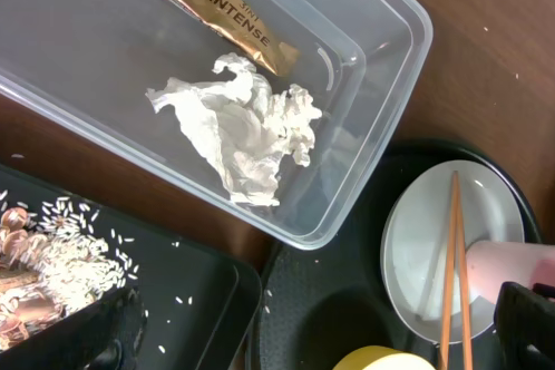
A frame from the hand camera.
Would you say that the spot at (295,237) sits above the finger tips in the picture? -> Yes.
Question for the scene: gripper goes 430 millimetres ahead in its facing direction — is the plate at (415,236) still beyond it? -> No.
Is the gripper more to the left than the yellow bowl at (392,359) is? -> Yes.
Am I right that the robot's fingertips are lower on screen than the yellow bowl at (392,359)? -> No.
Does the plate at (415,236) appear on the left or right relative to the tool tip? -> Right.
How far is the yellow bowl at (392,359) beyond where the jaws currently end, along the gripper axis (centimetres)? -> Approx. 13.4 centimetres.
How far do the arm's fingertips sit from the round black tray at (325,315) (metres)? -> Approx. 0.253 metres.
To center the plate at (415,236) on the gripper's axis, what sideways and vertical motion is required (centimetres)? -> 9.4 centimetres to the right / 14.6 centimetres down.
